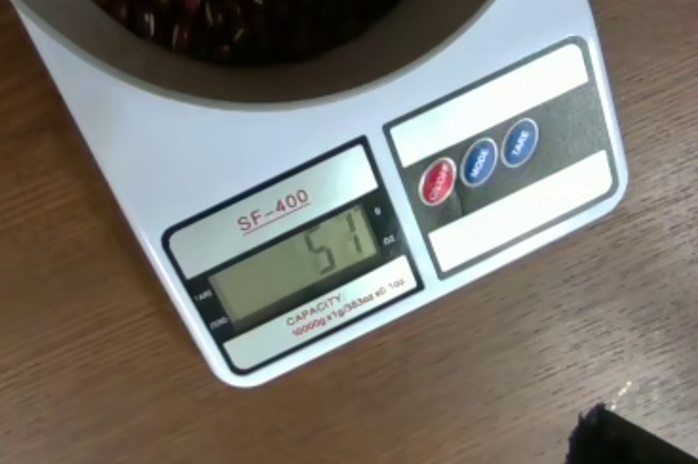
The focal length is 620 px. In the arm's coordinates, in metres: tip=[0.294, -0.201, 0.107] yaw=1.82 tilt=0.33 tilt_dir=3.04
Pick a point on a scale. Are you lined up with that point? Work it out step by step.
Scale: pixel (318, 215)
Going straight down, the gripper lands at: (251, 282)
Offset right in the image ≈ 0.021 m
Offset up in the image ≈ 0.021 m
Image right, in the arm's axes = (cos(yaw), sin(yaw)) = (cos(1.82), sin(1.82)) = (-0.247, 0.969)
Image up, in the arm's axes = (-sin(yaw), cos(yaw)) = (-0.969, -0.247)
Move = offset right × image right + offset up × image up = 0.021 × (-0.247, 0.969) + 0.021 × (-0.969, -0.247) = (-0.026, 0.015) m
Target = tip + move = (0.294, -0.201) + (-0.026, 0.015) = (0.268, -0.186) m
Length of the move = √((-0.026)² + 0.015²) = 0.030 m
Lined up (within 0.02 m)? 0.030 ≥ 0.02, so no
